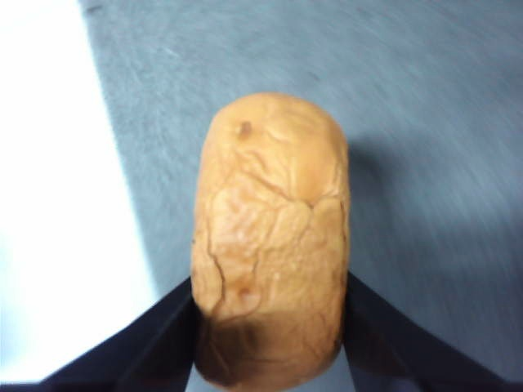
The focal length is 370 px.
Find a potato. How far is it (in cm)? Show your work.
Position in the image: (271, 241)
Edges: (194, 239), (348, 246)
Apparent size = sqrt((348 - 194)**2 + (246 - 239)**2) = 154 px
Actual size ~ 4.0 cm
Depth = focal length * actual size / apparent size = 370 * 4.0 / 154 = 9.6 cm
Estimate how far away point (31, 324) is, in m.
0.203
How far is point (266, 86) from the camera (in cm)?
18.9
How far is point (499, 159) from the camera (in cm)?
17.5
